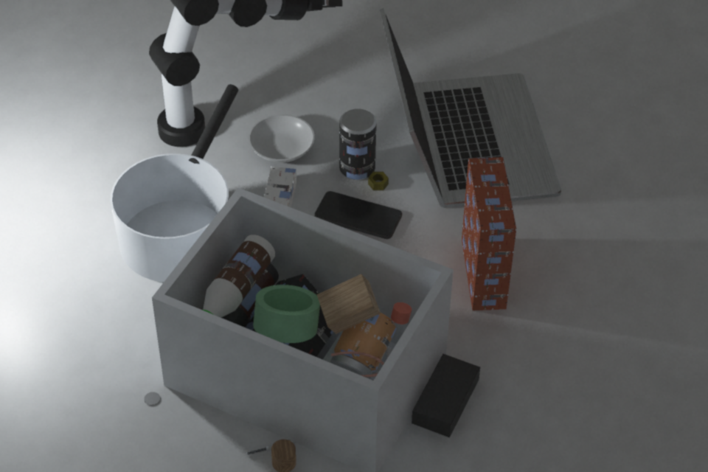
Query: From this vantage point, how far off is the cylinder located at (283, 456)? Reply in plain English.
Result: As far as I can tell, the cylinder located at (283, 456) is 232 cm from the camera.
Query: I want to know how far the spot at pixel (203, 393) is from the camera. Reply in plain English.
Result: The picture puts the spot at pixel (203, 393) at a depth of 242 cm.
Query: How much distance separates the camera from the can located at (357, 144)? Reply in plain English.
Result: The can located at (357, 144) has a depth from the camera of 270 cm.
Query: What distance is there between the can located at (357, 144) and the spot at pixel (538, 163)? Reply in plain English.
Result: Between the can located at (357, 144) and the spot at pixel (538, 163), the distance is 34 cm.
